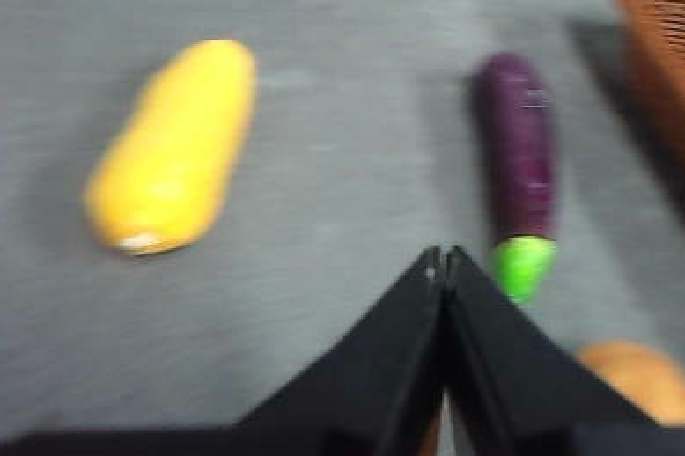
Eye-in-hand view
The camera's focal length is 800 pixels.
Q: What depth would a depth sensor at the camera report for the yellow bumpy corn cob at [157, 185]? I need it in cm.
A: 32.3 centimetres
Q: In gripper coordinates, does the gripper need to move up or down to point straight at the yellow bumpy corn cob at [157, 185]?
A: down
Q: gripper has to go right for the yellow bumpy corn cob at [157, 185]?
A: no
